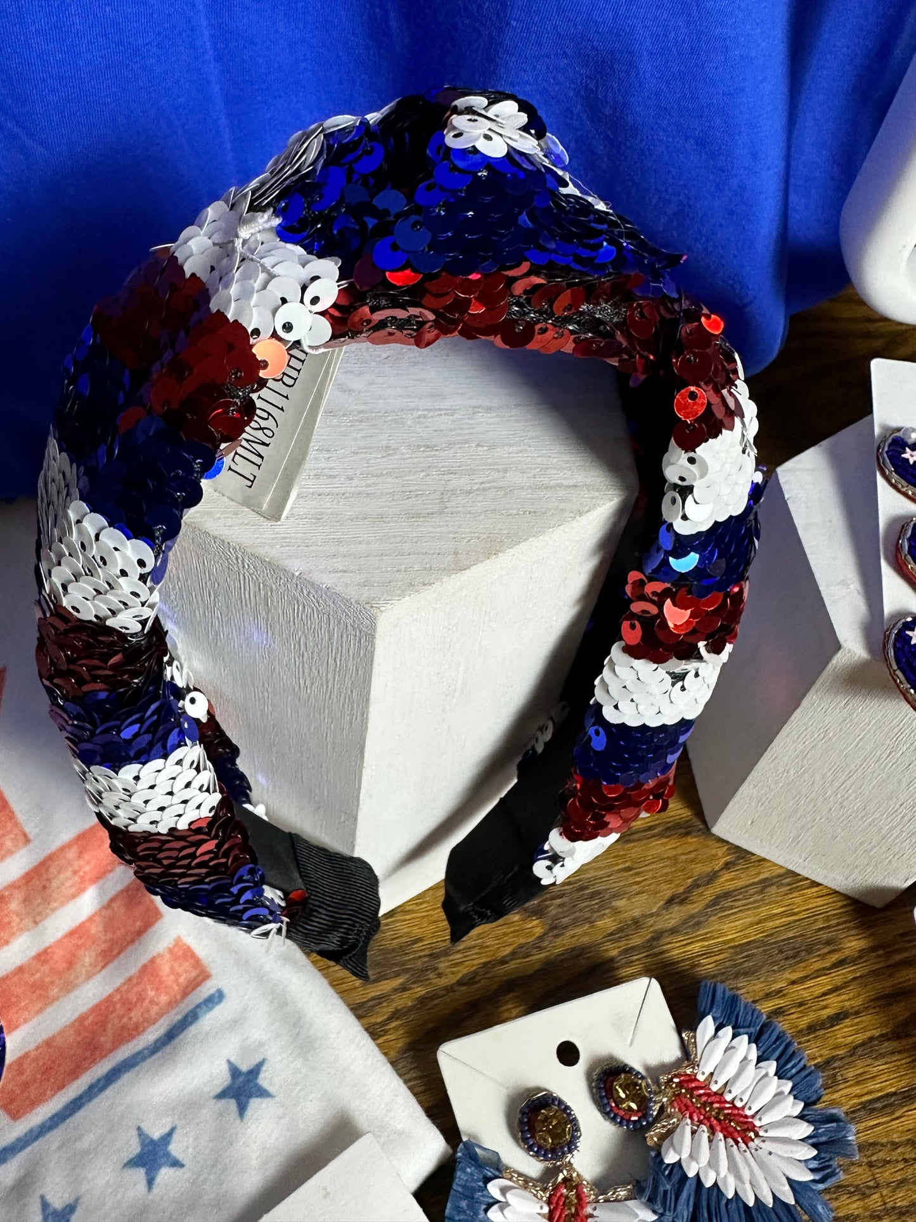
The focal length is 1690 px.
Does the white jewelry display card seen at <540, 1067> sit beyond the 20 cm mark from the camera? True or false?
True
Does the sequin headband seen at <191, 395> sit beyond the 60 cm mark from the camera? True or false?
False
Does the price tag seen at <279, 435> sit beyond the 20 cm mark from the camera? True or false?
True
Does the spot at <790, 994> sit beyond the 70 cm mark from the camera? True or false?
False
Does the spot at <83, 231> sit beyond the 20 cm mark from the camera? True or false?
True
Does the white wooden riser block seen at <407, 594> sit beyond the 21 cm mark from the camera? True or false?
True
